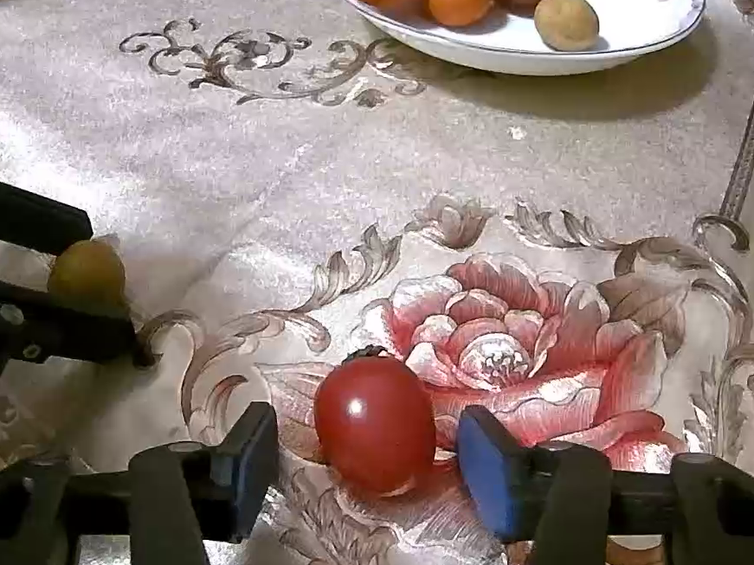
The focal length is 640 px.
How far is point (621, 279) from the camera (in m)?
0.20
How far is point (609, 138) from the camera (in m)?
0.24
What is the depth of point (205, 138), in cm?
24.5
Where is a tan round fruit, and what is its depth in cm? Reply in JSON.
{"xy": [568, 22], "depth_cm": 24.8}
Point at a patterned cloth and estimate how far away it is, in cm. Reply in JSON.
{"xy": [726, 241], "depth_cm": 20.6}
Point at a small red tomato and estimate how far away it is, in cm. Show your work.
Position in the image: (376, 429)
Endpoints: (352, 358), (399, 490)
Apparent size = √((399 − 352)² + (490 − 358)²) = 140 px
True size ≈ 3.1 cm
Distance = focal length × true size / apparent size = 640 × 3.1 / 140 = 14.2 cm
